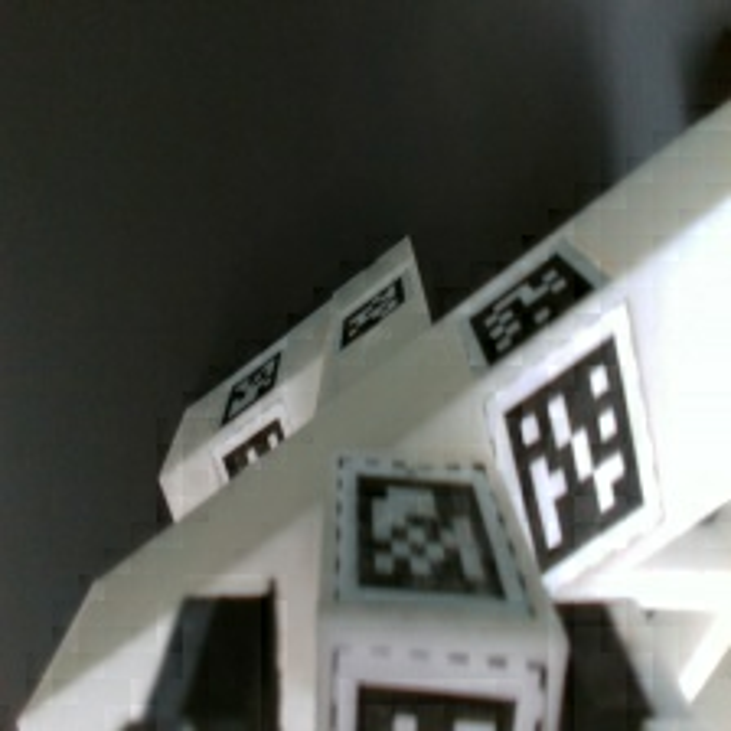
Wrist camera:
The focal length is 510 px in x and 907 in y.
What's the depth of pixel (x=70, y=432) in this frame, in meters? 0.195 meters
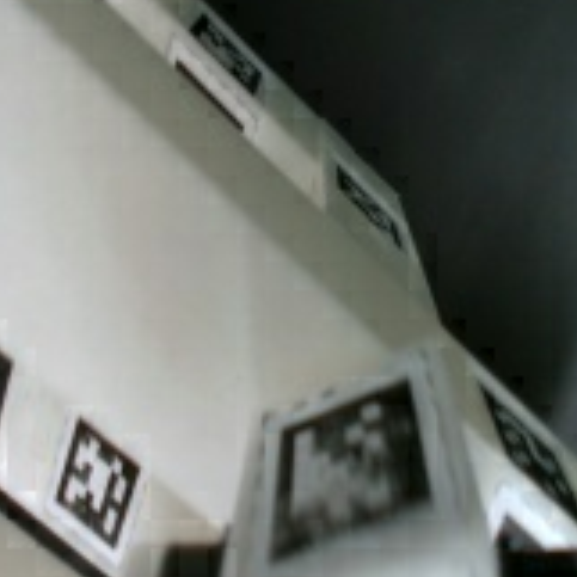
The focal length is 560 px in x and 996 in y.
What's the depth of pixel (x=431, y=256) in this frame, in meters? 0.191 meters
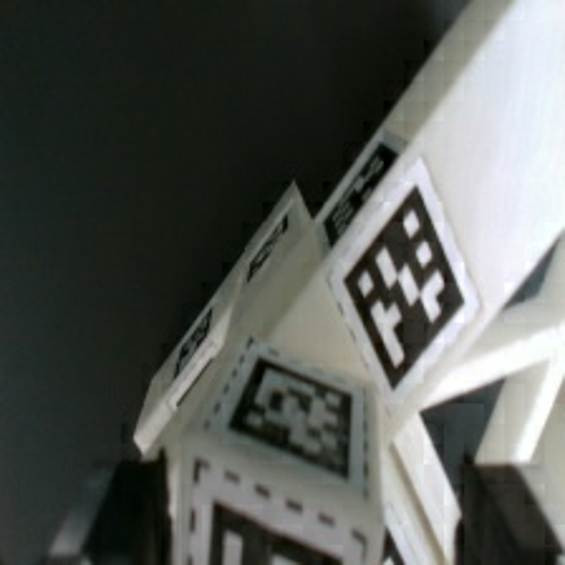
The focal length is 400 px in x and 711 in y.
What's the depth of pixel (x=182, y=334) in this frame, in meters? 0.197 meters
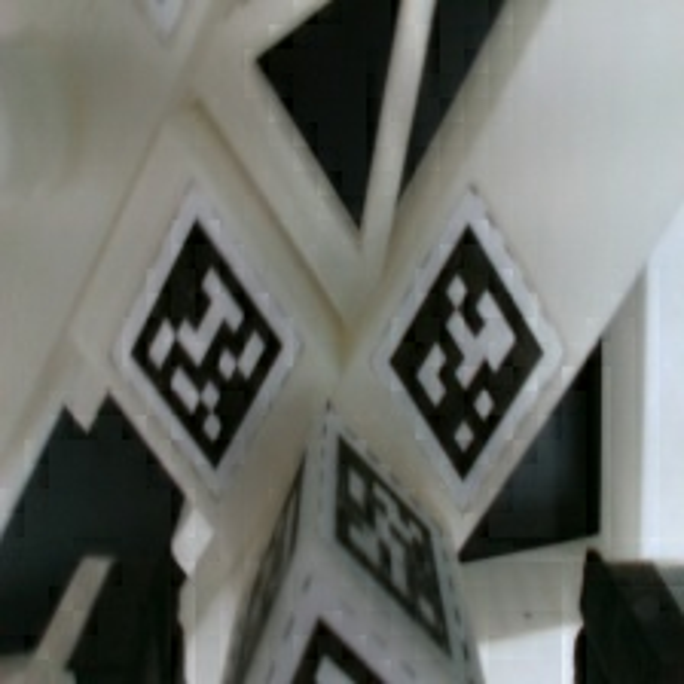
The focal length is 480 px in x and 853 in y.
What's the depth of pixel (x=312, y=477) in this frame, in meters? 0.078 meters
